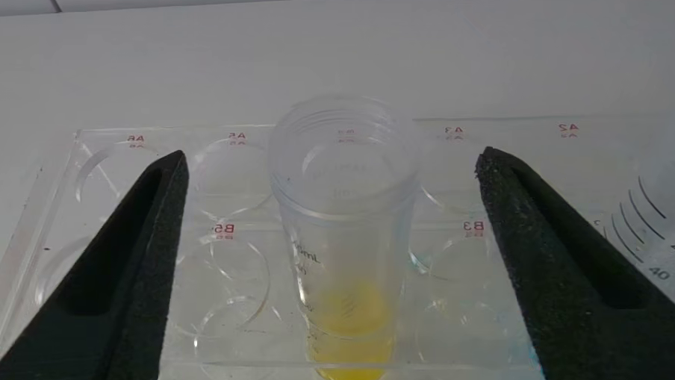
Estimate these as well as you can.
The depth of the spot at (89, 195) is 24.1 cm.
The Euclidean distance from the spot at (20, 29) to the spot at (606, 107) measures 37.4 cm.
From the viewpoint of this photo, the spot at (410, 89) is 27.7 cm away.
